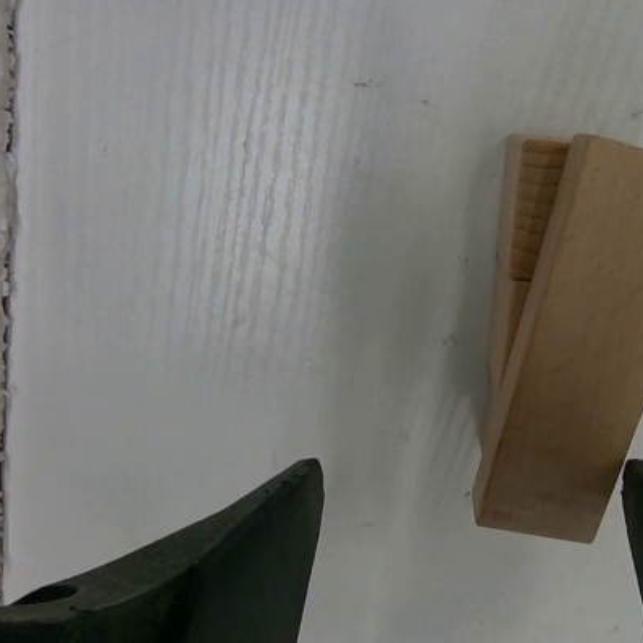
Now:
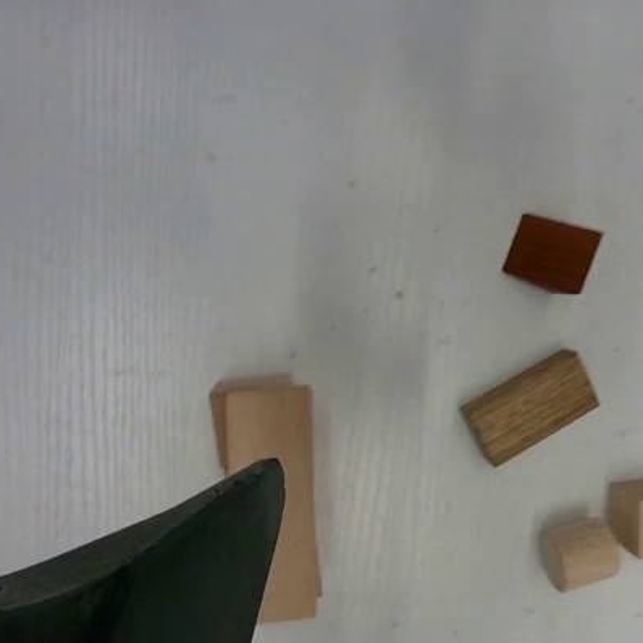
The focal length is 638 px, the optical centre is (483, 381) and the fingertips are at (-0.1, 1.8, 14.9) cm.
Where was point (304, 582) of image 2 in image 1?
[593, 487]
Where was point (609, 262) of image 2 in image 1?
out of view
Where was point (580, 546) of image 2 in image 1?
out of view
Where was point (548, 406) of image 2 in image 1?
out of view
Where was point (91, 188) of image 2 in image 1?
out of view
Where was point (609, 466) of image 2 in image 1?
out of view
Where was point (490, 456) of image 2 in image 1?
out of view
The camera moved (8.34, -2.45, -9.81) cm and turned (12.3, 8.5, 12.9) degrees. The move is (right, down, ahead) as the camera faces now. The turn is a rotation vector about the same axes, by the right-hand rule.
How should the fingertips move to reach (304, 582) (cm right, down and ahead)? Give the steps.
In image 1: (593, 487)
Lens distortion: small
Without the rotation = (593, 487) rotated by (-12.3, -8.5, -12.9) degrees = (539, 613)
Parallax in x = 539 - 304 = 235 px
Pixels from centre = 539 - 483 = 56 px
Depth = (focal length · move right - pixels from centre · move ahead) / parallax = (638 · 8.34 - 56 · (-9.81)) / 235 = (5320.92 - (-549.36)) / 235 = 5870.28 / 235 = 25.0 cm
Right of the camera = (x - centre x) · depth / focal length = (304 - 483) · 25.0 / 638 = -7.0 cm
Down from the camera = (y - centre y) · depth / focal length = (582 - 381) · 25.0 / 638 = 7.9 cm
Offset = (right, down, depth) - fingertips = (-7.0, 7.9, 25.0) - (-0.1, 1.8, 14.9) = (-6.9, 6.1, 10.1) cm
Between the fingers? no
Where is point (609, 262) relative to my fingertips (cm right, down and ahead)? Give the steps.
In image 1: out of view, so can't triangulate
Depth by eye ≈ 30.5 cm
Right of the camera = (x - centre x) · depth / focal length = (609 - 483) · 30.5 / 638 = 6.0 cm
Down from the camera = (y - centre y) · depth / focal length = (262 - 381) · 30.5 / 638 = -5.7 cm
Offset = (right, down, depth) - fingertips = (6.0, -5.7, 30.5) - (-0.1, 1.8, 14.9) = (6.1, -7.5, 15.6) cm
Between the fingers? no
